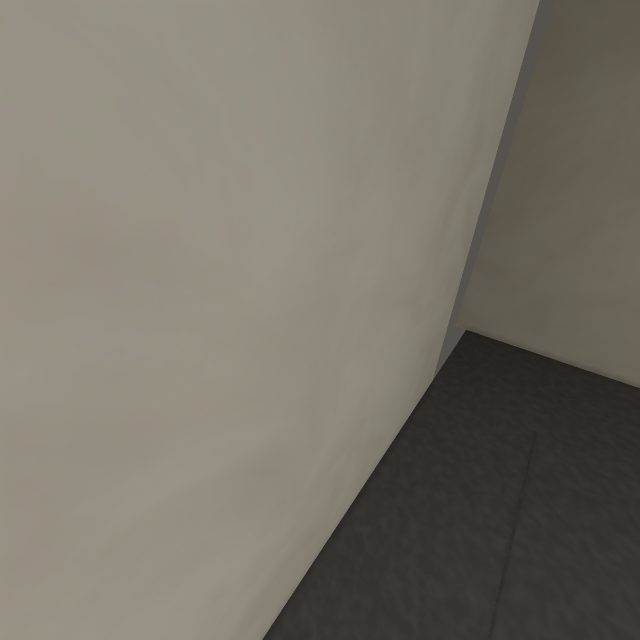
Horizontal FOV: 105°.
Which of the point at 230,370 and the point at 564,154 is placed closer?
the point at 230,370

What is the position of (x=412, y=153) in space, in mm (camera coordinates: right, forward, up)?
(194, 513, 349)

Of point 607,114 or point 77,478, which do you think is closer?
point 77,478

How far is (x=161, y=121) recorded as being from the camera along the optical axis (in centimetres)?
20.5

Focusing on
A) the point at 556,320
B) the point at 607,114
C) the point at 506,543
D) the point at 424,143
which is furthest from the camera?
the point at 556,320

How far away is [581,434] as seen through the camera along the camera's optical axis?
1.390 metres

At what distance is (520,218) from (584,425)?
130.9 cm

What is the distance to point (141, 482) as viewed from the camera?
0.307 meters

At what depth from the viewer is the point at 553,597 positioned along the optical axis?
92.1 centimetres

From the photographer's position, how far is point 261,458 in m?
0.487

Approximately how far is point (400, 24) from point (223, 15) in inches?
12.23

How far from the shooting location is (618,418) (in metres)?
1.447

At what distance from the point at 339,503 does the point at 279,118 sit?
127.0cm

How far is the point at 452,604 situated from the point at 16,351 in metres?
1.481

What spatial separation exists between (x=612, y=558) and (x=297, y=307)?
1.674 meters

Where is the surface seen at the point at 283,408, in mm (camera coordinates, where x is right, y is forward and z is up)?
(-72, 484, -175)

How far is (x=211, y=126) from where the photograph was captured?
232 mm

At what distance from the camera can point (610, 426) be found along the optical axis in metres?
1.413

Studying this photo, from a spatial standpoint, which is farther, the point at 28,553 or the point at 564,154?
the point at 564,154

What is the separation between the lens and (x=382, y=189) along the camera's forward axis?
1.565ft

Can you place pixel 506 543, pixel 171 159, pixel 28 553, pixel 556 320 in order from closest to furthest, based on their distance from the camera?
pixel 171 159 < pixel 28 553 < pixel 506 543 < pixel 556 320

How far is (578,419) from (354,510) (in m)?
1.441

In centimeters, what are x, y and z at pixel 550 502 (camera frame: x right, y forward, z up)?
(108.5, 115.2, -85.9)
